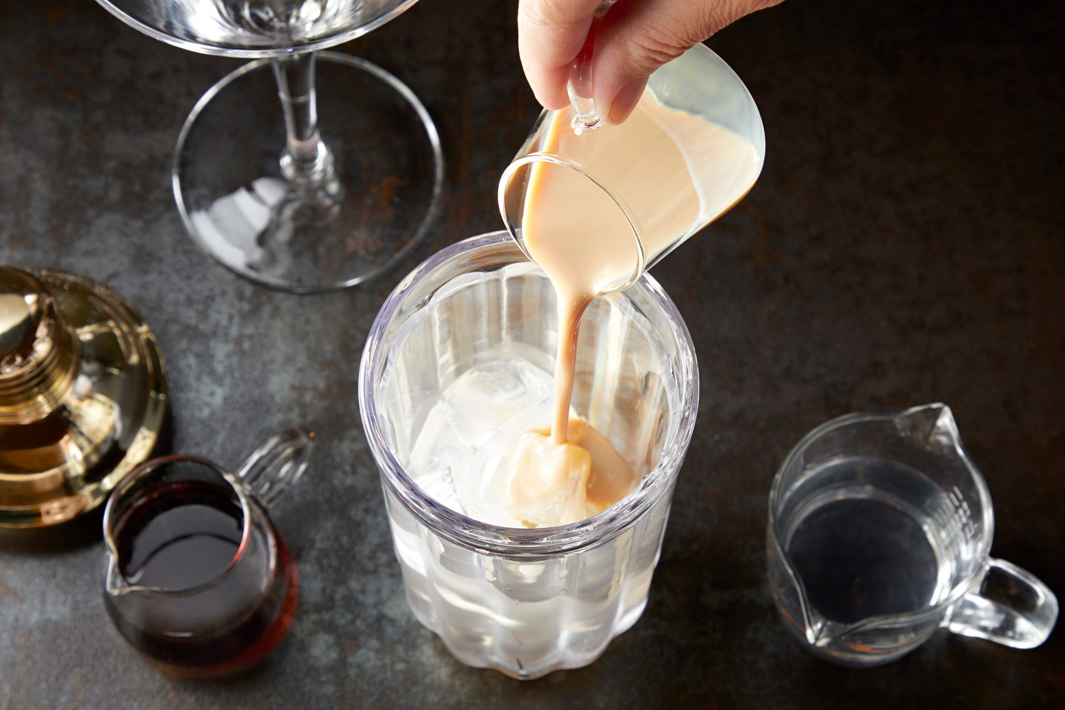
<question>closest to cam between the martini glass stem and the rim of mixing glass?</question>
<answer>The rim of mixing glass</answer>
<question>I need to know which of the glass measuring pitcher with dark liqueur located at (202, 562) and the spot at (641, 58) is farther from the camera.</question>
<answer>The glass measuring pitcher with dark liqueur located at (202, 562)</answer>
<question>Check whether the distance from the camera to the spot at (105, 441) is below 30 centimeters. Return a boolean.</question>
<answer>False</answer>
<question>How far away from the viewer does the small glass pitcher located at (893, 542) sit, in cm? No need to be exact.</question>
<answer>Roughly 55 centimeters</answer>
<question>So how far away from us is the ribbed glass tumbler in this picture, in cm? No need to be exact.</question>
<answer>Roughly 51 centimeters</answer>
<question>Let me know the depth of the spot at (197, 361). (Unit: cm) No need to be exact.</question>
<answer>Roughly 57 centimeters</answer>
